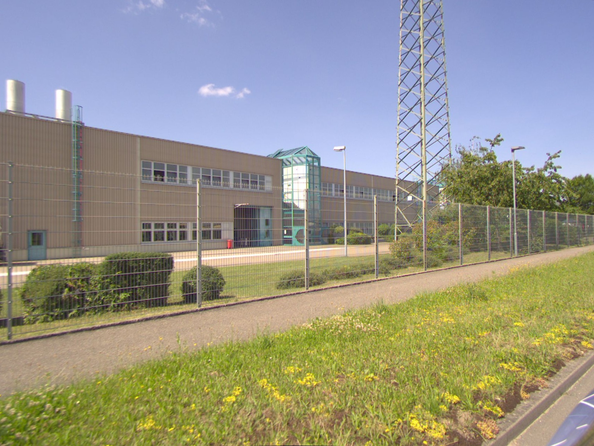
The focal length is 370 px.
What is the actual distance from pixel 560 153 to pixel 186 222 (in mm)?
30439

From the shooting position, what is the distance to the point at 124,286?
8161 mm

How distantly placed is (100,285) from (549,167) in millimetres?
26129

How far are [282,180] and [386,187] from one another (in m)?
24.0

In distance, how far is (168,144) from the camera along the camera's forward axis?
3482cm

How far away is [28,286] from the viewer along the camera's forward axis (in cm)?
790

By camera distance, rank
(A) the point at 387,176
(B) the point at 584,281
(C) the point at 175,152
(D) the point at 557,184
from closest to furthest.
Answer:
(B) the point at 584,281, (D) the point at 557,184, (C) the point at 175,152, (A) the point at 387,176

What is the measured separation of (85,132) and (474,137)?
4055 centimetres

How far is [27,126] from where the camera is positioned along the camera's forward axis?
27.1m

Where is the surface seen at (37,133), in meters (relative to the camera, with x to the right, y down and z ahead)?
(-19.46, -6.42, 27.50)

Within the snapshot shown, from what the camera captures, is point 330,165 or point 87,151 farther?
point 330,165

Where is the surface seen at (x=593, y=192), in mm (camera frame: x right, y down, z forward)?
(50078, -4980, 62358)

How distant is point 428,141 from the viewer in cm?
2955

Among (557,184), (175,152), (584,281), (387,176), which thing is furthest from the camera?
(387,176)

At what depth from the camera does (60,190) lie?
28.5 m

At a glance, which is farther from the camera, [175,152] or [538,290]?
[175,152]

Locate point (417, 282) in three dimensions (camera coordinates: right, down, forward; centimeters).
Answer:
(293, 139, 901)

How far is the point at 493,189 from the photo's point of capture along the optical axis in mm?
21195

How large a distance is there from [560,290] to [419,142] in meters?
21.1

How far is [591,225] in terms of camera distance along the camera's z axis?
86.4 ft

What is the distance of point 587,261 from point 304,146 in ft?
116

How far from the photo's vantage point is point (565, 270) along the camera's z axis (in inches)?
417

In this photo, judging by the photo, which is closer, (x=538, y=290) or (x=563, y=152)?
(x=538, y=290)
